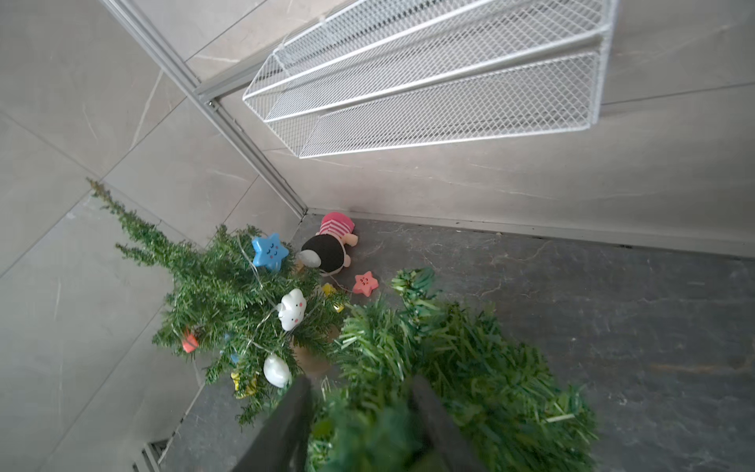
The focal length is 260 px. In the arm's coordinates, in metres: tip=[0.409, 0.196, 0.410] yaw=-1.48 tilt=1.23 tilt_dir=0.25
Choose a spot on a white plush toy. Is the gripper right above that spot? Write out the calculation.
White plush toy: at (292, 305)
Spot straight below the gripper: (487, 465)
Error right in the picture ≈ -0.192 m
Error up in the picture ≈ 0.155 m
Picture right, in the arm's axes = (cos(yaw), sin(yaw)) = (cos(-1.48), sin(-1.48)) = (0.091, -0.996)
Picture up, in the arm's axes = (-sin(yaw), cos(yaw)) = (0.996, 0.091)
Move = error right × picture right + error up × picture up = -0.192 × (0.091, -0.996) + 0.155 × (0.996, 0.091) = (0.137, 0.205) m
Goal = tip + move = (0.409, 0.196) + (0.137, 0.205) = (0.546, 0.401) m
Length of the move = √(0.137² + 0.205²) = 0.247 m
Lined up (within 0.02 m)? 0.247 ≥ 0.02, so no
